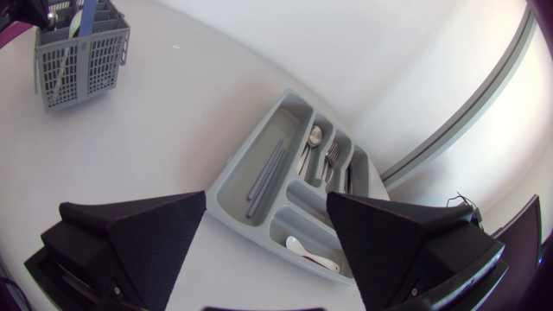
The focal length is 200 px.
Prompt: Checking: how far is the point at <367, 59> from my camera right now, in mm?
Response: 584

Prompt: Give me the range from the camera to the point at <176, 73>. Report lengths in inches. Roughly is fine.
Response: 15

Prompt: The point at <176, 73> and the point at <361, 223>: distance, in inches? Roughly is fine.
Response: 17

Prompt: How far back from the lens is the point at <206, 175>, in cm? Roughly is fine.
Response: 28

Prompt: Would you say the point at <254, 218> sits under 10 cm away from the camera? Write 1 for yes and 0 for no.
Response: 0

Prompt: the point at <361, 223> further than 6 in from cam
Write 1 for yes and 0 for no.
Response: 0

